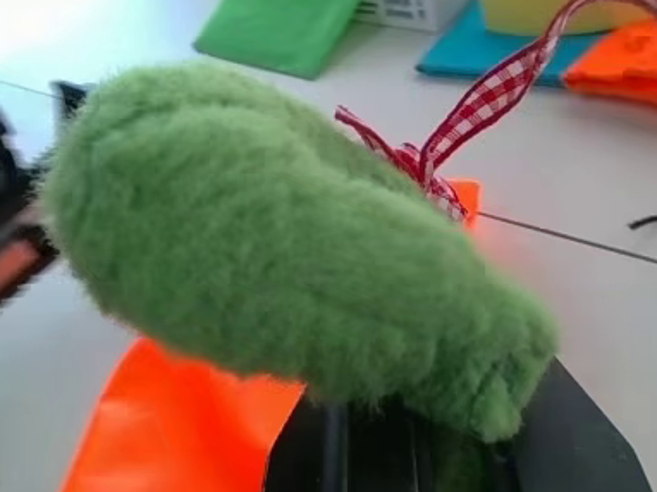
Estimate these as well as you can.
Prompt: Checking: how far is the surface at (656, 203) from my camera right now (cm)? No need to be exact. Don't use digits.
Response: twenty-eight centimetres

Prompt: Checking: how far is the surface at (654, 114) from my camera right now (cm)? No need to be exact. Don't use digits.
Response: thirty-two centimetres

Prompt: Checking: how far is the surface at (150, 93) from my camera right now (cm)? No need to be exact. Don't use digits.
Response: six centimetres

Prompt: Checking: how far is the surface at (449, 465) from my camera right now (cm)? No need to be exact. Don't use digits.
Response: six centimetres

